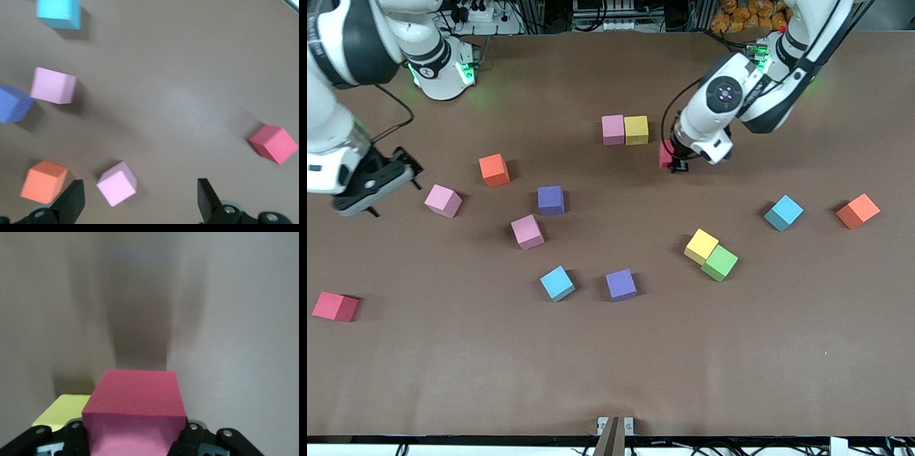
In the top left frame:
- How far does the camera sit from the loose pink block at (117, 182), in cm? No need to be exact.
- about 40cm
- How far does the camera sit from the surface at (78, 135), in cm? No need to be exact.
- about 46cm
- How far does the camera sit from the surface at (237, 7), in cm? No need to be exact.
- about 45cm
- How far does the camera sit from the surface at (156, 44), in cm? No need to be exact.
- about 45cm
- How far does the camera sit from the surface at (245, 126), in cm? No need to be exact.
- about 47cm
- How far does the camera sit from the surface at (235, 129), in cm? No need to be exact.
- about 47cm
